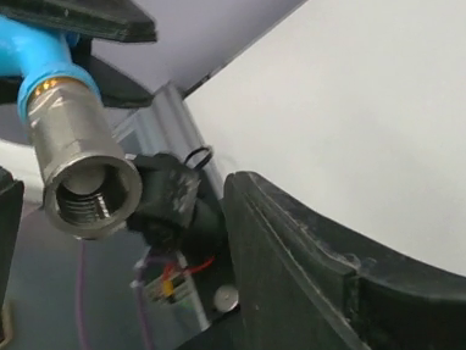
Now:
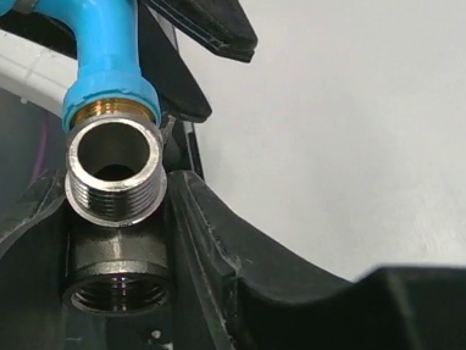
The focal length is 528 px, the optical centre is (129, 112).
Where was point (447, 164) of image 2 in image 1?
out of view
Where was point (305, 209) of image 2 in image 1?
hidden
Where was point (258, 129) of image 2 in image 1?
[285, 174]
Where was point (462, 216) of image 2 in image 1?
out of view
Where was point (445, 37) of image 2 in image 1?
[432, 32]
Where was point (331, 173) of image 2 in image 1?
[365, 193]
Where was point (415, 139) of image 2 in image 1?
[435, 135]
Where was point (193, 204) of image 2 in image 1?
on the gripper
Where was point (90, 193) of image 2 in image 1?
moved
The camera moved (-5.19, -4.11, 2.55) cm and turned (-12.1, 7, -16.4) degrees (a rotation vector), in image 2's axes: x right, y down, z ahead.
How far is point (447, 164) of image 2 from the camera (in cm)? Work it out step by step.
Match in image 1: out of view, so can't triangulate
Estimated depth ≈ 50.2 cm
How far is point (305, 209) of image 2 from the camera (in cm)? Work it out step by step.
Match in image 1: hidden, so can't triangulate
Estimated depth ≈ 53.8 cm
